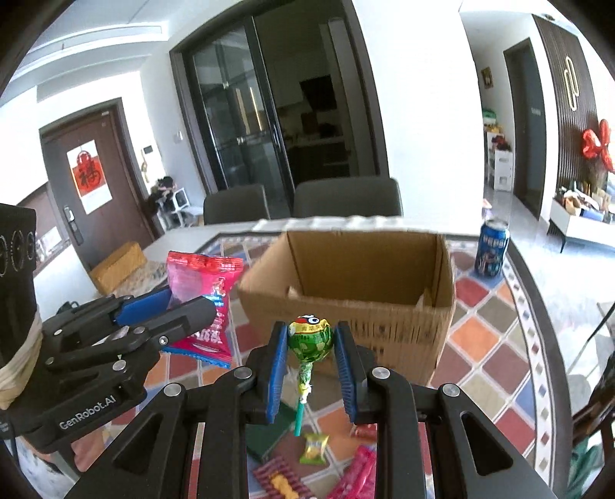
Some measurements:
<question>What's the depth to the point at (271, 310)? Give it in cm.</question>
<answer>Around 25.0 cm.</answer>
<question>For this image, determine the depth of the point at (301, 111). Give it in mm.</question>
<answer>Roughly 2609 mm from the viewpoint.</answer>
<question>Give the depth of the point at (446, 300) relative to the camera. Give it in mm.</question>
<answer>About 215 mm.</answer>
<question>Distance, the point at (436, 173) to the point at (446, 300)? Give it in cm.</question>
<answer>The distance is about 125.2 cm.</answer>
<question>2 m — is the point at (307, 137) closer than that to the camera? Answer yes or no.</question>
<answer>no</answer>
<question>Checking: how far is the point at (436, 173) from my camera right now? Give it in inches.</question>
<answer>The point at (436, 173) sits about 45.8 in away.</answer>
